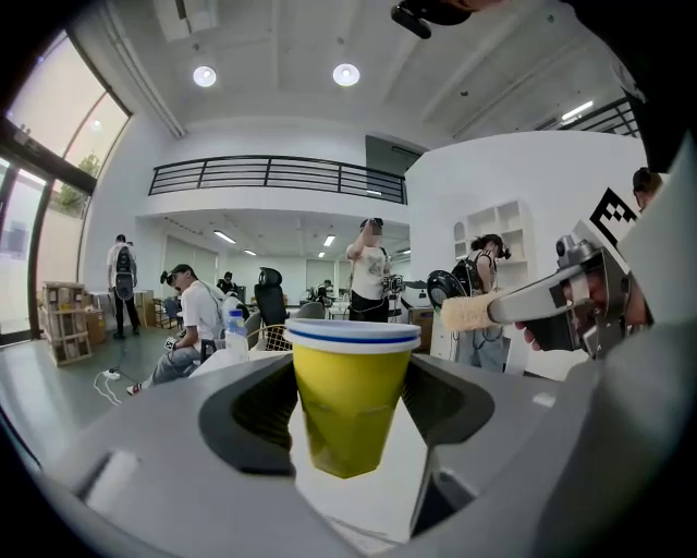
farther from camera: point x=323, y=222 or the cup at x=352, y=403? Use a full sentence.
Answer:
Between the cup at x=352, y=403 and point x=323, y=222, the one that lies farther from the camera is point x=323, y=222.
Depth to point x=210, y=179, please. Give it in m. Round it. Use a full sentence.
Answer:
Point x=210, y=179 sits 2.6 m from the camera.
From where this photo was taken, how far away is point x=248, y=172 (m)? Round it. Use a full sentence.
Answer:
The camera depth at point x=248, y=172 is 2.9 m.
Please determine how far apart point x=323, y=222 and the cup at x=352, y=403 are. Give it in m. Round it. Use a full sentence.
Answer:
The distance from point x=323, y=222 to the cup at x=352, y=403 is 4.2 m.
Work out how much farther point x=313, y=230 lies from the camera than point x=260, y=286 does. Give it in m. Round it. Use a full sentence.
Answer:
From the viewpoint, point x=313, y=230 is farther than point x=260, y=286 by approximately 3.3 m.
